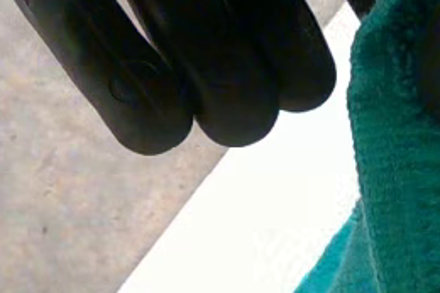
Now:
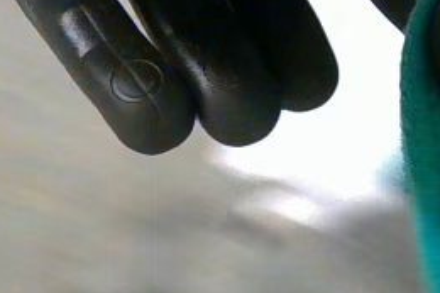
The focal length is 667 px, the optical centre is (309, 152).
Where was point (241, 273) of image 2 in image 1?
out of view
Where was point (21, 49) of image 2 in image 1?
out of view
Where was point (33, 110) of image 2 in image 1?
out of view
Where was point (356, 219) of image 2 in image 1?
out of view
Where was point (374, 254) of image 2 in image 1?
out of view
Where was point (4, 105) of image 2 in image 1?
out of view
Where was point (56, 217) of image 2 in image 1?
out of view
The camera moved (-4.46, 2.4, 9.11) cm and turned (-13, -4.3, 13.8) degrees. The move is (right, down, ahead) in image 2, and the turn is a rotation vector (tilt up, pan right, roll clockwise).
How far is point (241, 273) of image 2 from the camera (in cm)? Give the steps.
In image 1: out of view, so can't triangulate
Estimated depth: about 24.9 cm
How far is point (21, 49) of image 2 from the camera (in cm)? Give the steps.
In image 1: out of view, so can't triangulate
Estimated depth: about 54.6 cm
